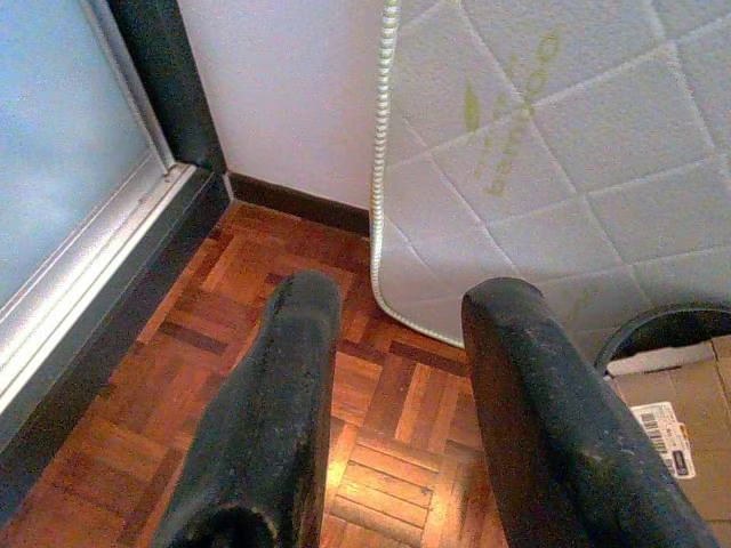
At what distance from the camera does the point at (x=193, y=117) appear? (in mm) 727 mm or so.
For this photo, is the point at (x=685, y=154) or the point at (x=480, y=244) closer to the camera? The point at (x=685, y=154) is the nearer one.
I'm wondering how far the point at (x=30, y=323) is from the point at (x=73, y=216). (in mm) Straight line: 159 mm.
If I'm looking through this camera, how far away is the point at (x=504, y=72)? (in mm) The depth is 353 mm.
